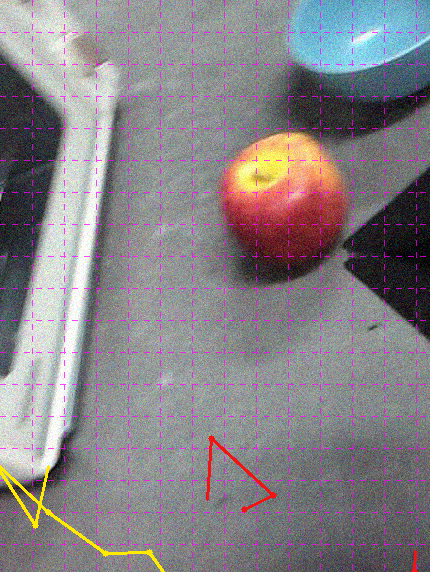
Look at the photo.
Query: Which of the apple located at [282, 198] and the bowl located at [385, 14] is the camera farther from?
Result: The bowl
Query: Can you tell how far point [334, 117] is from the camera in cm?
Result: About 40.2 cm
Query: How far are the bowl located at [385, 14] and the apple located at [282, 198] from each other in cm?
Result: About 19.8 cm
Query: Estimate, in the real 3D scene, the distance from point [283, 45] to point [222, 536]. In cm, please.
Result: About 37.8 cm
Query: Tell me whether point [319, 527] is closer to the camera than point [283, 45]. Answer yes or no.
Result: Yes
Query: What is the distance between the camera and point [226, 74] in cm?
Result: About 49.2 cm
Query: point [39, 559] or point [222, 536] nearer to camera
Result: Point [222, 536]
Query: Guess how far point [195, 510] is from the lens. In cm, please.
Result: About 31.8 cm
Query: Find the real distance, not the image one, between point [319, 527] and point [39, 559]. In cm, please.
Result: About 18.1 cm
